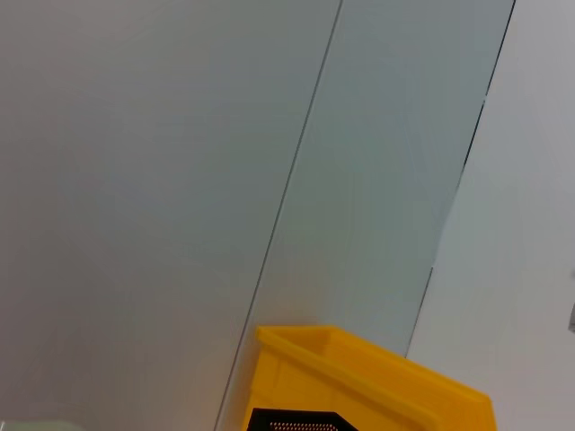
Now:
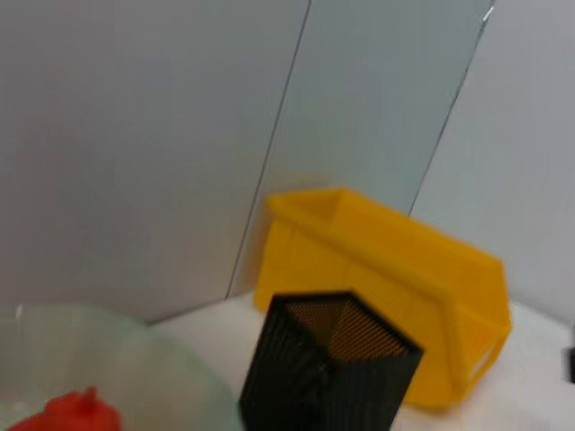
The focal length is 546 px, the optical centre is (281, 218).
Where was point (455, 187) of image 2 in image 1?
[446, 334]
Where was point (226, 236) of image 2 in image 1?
[215, 367]
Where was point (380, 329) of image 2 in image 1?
out of view
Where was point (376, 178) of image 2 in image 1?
[366, 320]
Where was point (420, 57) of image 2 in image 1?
[399, 208]
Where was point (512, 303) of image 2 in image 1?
out of view
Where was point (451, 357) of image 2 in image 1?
out of view
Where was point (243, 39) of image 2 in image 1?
[236, 180]
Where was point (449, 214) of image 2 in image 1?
[443, 362]
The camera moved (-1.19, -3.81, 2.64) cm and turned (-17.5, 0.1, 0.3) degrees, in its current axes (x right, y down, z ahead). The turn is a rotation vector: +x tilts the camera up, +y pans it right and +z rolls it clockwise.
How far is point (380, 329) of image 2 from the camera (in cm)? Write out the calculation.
Same point in image 1: out of view, so can't triangulate
Depth ≈ 37.0 cm
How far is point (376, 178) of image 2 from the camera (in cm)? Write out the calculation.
Same point in image 1: (366, 320)
Lens distortion: small
With the camera's turn undone = (366, 320) rotated by (17.5, -0.1, -0.3) degrees = (364, 151)
Disparity in y = 151 − 178 = -27 px
Pixels from centre = 151 − 218 = -67 px
Depth = (focal length × move down − pixels from centre × move ahead) / disparity = (546 × (-3.81) − (-67) × 2.64) / (-27) = (-2080.26 − (-176.88)) / (-27) = -1903.38 / (-27) = 70.5 cm
